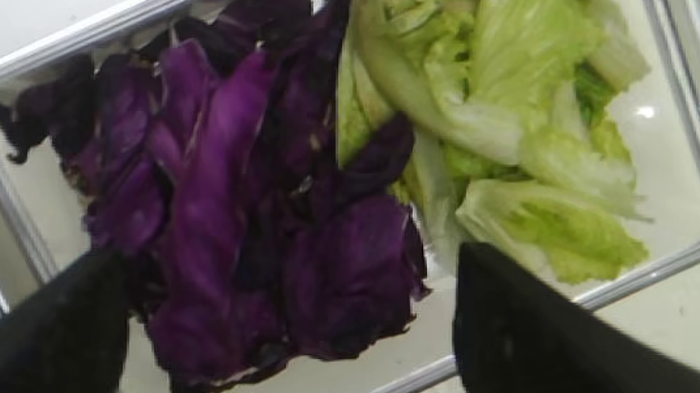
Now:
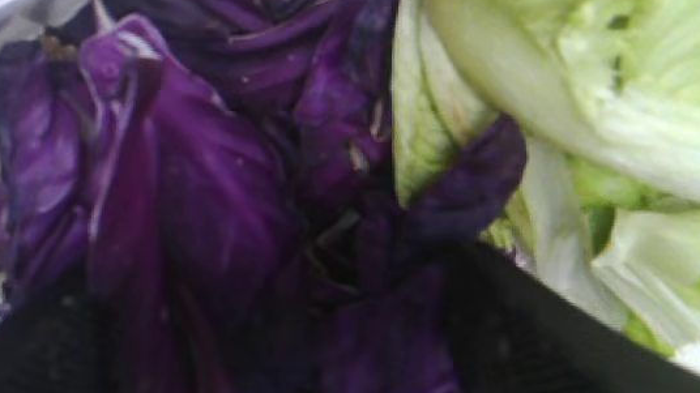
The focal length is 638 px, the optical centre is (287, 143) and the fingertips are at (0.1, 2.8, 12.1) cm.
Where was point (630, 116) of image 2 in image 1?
[467, 112]
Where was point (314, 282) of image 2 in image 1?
[282, 214]
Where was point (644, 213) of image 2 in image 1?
[486, 180]
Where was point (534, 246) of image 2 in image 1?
[423, 205]
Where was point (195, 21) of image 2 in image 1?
[222, 47]
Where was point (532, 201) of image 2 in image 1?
[420, 173]
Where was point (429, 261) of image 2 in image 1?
[354, 201]
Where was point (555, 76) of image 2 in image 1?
[423, 85]
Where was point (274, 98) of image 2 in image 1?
[266, 96]
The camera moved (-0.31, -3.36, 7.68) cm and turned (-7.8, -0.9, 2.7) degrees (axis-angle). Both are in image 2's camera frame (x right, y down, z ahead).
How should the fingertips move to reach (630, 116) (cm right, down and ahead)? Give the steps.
Same point in image 1: (467, 112)
Lens distortion: small
Corrected for the turn = (467, 112) rotated by (7.8, 0.9, -2.7) degrees = (477, 15)
Parallax in x = 477 - 630 = -153 px
Pixels from centre = 477 - 287 = 190 px
Depth = (focal length · move right - pixels from centre · move ahead) / parallax = (638 · (-0.31) - 190 · 7.68) / (-153) = (-197.78 - 1459.2) / (-153) = -1656.98 / (-153) = 10.8 cm
Right of the camera = (x - centre x) · depth / focal length = (630 - 287) · 10.8 / 638 = 5.8 cm
Down from the camera = (y - centre y) · depth / focal length = (116 - 143) · 10.8 / 638 = -0.5 cm
From the fingertips = (right, down, depth) - fingertips = (5.8, -0.5, 10.8) - (0.1, 2.8, 12.1) = (5.7, -3.3, -1.3) cm
Is that point where the fingertips would close? no
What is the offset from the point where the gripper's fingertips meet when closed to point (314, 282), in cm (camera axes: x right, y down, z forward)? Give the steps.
Same point in image 1: (282, 214)
Lens distortion: small
Corrected for the turn = (282, 214) rotated by (7.8, 0.9, -2.7) degrees = (293, 127)
Parallax in y = 127 - 282 = -155 px
Pixels from centre = 127 - 143 = -16 px
Depth = (focal length · move down - pixels from centre · move ahead) / parallax = (638 · (-3.36) - (-16) · 7.68) / (-155) = (-2143.68 - (-122.88)) / (-155) = -2020.8 / (-155) = 13.0 cm
Right of the camera = (x - centre x) · depth / focal length = (314 - 287) · 13.0 / 638 = 0.6 cm
Down from the camera = (y - centre y) · depth / focal length = (282 - 143) · 13.0 / 638 = 2.8 cm
From the fingertips = (right, down, depth) - fingertips = (0.6, 2.8, 13.0) - (0.1, 2.8, 12.1) = (0.5, 0.0, 0.9) cm
Is that point where the fingertips would close? maybe
